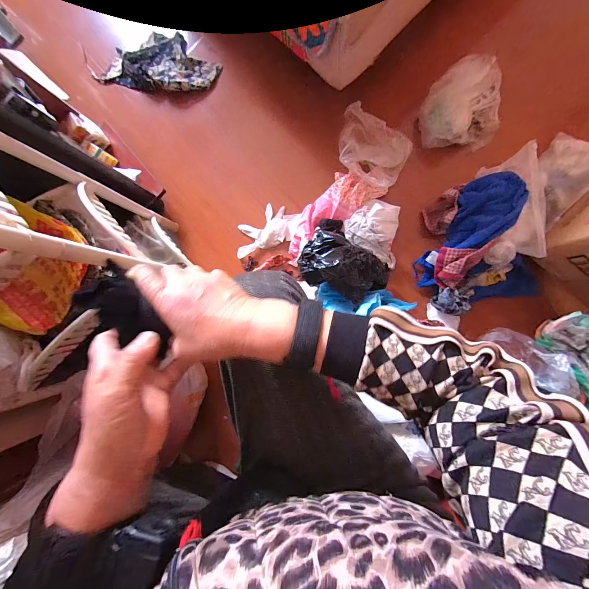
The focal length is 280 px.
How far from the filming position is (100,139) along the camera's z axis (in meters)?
0.744

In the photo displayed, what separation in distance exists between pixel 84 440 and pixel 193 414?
534 millimetres

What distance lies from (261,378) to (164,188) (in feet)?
2.199

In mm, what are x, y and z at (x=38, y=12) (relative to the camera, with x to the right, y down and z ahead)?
(-960, -1058, 1046)

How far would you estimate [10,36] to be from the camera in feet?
2.700

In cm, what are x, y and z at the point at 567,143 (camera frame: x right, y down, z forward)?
(66.0, -36.5, 67.4)

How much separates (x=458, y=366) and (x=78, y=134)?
927mm

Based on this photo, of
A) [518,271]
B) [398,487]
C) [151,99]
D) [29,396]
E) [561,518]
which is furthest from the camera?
[151,99]

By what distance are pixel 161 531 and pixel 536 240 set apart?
82.3 centimetres

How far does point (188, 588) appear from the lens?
6.53 inches

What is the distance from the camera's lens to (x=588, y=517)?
0.443 ft

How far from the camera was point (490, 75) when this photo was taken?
2.162 feet

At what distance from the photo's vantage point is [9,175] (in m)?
0.592

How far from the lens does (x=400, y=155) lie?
2.265 ft

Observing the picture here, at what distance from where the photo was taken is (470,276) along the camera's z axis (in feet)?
2.165

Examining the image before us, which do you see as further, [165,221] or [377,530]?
[165,221]

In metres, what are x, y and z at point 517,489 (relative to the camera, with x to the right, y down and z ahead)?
(0.126, 0.110, 0.158)

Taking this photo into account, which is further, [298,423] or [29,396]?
[29,396]

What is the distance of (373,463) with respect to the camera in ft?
1.125

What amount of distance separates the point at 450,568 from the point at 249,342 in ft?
0.600

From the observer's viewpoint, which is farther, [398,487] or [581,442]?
[398,487]

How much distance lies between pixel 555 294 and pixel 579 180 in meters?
0.271

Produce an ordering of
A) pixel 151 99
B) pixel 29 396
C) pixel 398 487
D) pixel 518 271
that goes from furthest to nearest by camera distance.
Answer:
pixel 151 99, pixel 518 271, pixel 29 396, pixel 398 487
